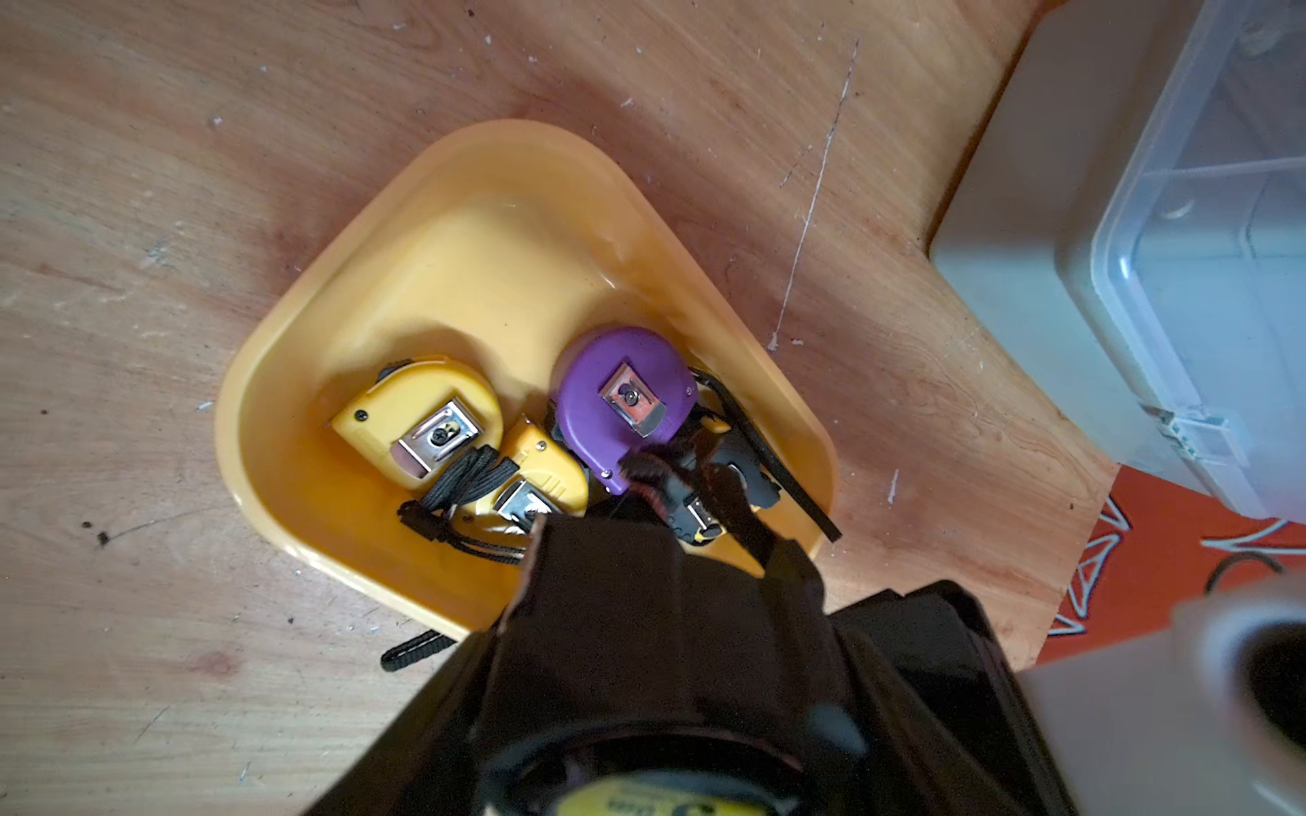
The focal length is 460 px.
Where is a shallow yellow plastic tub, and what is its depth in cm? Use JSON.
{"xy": [510, 247], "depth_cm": 21.6}
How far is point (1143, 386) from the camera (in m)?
0.298
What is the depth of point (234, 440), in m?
0.135
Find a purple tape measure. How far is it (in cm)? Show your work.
Pixel: (628, 389)
Edge pixels: (574, 452), (669, 344)
Size in the image = sqrt((669 - 574)^2 + (452 - 344)^2) = 144 px
Physical size ≈ 6.9 cm
Distance = focal length * physical size / size in the image = 460 * 6.9 / 144 = 22.0 cm
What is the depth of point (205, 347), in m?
0.178
